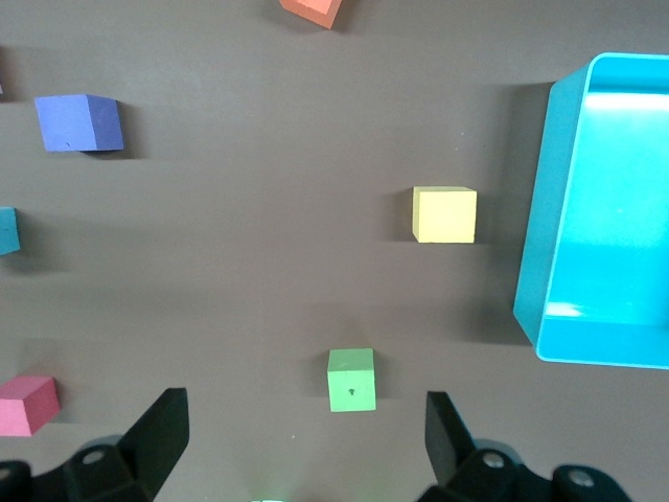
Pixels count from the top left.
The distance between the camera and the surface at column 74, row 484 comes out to 3.7 inches.
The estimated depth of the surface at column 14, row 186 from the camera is 21.5 inches.
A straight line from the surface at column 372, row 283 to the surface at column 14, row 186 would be 20.0 inches long.
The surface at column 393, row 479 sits 24.9 inches from the camera.
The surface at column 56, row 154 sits 21.0 inches from the camera.
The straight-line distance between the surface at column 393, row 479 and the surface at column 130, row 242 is 21.0 inches.
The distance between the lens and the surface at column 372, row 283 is 21.8 inches.
